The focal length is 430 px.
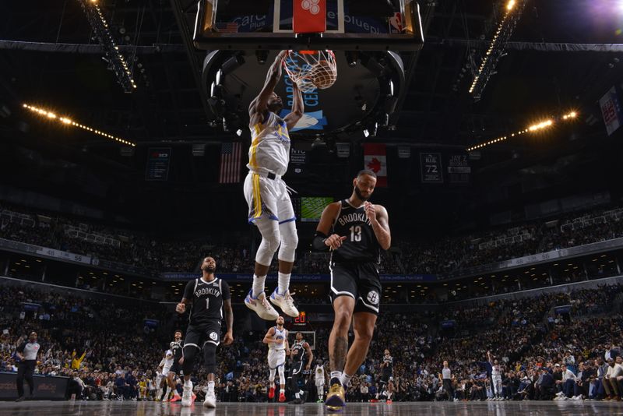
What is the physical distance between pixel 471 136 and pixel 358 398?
61.5 ft

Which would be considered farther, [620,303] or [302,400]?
[620,303]

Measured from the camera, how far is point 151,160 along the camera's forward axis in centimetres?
2564

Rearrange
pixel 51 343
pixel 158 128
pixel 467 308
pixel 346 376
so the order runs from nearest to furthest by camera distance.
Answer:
1. pixel 346 376
2. pixel 51 343
3. pixel 158 128
4. pixel 467 308

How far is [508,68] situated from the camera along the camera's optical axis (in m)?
24.5

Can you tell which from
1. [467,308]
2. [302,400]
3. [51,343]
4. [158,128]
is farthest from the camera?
[467,308]

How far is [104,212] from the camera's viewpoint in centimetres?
3894

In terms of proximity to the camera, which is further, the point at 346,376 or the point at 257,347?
the point at 257,347

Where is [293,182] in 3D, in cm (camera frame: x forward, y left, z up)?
(3475, 147, 203)

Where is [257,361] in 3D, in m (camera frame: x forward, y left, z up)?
(27.17, 3.40, -9.65)

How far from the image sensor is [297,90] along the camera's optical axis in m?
5.97

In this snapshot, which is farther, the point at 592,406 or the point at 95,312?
the point at 95,312

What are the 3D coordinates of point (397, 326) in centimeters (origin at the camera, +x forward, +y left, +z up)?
(3344, -664, -917)

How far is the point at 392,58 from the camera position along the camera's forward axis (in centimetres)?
842

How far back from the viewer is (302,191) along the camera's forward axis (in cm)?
3734

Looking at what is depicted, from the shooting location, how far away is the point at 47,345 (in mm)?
23234

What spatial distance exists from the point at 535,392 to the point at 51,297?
29.9m

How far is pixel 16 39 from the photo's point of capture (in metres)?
23.2

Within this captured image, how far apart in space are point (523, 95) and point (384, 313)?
1946 centimetres

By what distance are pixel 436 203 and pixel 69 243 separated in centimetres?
3132

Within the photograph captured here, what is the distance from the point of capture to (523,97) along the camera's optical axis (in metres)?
27.0

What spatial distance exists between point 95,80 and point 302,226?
19.2 metres

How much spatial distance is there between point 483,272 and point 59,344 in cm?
3004
